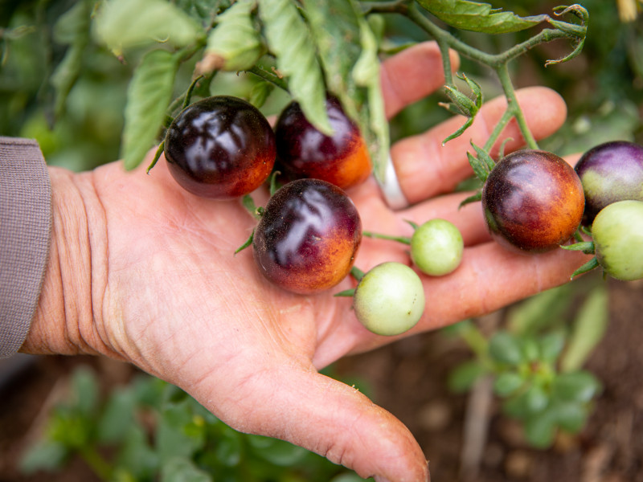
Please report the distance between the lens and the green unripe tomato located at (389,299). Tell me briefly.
About 240 mm from the camera.
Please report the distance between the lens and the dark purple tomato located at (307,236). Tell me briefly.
About 233 mm from the camera.
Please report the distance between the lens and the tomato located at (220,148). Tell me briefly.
About 231 mm from the camera.
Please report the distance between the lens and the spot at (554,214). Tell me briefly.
About 230 mm from the camera.
